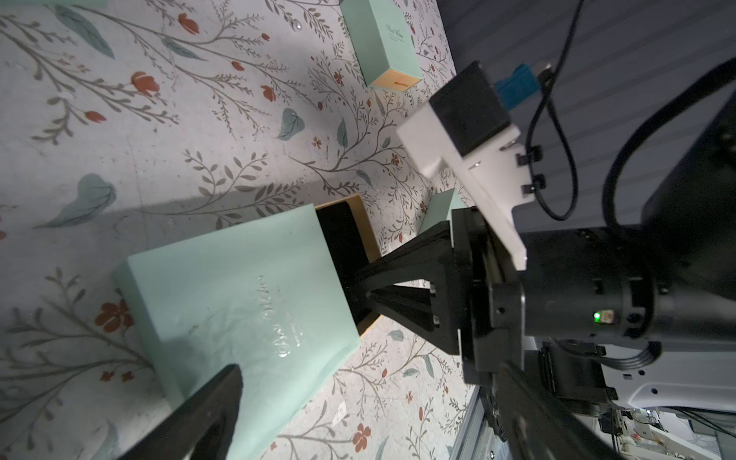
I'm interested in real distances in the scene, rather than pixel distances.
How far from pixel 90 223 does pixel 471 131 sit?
16.9cm

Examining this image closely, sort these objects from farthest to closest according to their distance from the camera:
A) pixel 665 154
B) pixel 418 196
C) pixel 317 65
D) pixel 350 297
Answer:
pixel 665 154, pixel 418 196, pixel 317 65, pixel 350 297

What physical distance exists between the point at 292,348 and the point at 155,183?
0.11 meters

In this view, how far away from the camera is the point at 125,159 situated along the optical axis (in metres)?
0.12

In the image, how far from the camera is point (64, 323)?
0.10m

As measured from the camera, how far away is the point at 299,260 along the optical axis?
0.466ft

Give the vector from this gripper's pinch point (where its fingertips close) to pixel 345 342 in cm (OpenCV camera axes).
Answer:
(-1.3, 1.3, 6.0)

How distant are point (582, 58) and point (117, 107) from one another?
74.0 centimetres

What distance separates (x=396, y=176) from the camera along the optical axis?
1.044 ft

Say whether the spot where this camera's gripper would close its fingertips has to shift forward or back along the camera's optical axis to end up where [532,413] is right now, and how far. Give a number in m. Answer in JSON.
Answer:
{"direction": "back", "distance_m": 0.021}

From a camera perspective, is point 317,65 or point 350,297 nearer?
point 350,297

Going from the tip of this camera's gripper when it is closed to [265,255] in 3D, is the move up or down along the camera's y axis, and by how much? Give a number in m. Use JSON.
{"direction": "up", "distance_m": 0.039}

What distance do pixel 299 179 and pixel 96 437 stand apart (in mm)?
161

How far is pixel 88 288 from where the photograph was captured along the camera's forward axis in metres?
0.11

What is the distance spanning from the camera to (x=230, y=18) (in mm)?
184

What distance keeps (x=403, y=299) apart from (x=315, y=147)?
0.456 feet

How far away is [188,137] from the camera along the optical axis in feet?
0.49

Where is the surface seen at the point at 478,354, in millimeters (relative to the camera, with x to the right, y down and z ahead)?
(52, 54, 119)

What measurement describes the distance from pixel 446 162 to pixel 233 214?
0.417ft

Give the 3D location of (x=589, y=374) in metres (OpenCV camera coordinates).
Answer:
(0.289, 0.175, 0.333)

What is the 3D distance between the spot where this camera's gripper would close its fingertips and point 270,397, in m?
0.05

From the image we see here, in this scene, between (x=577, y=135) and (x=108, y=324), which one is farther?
(x=577, y=135)

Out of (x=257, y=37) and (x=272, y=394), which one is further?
(x=257, y=37)

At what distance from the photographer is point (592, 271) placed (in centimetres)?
11.9

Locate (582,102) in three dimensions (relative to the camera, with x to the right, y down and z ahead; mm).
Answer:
(451, -250, 538)

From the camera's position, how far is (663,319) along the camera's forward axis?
11.1 cm

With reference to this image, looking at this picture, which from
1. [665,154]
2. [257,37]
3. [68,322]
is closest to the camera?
[68,322]
